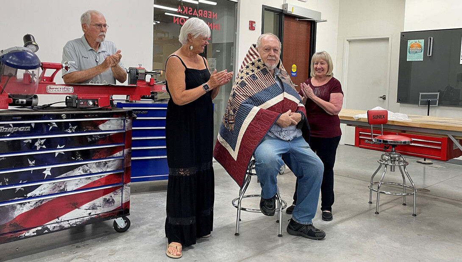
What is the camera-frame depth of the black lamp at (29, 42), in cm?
303.3
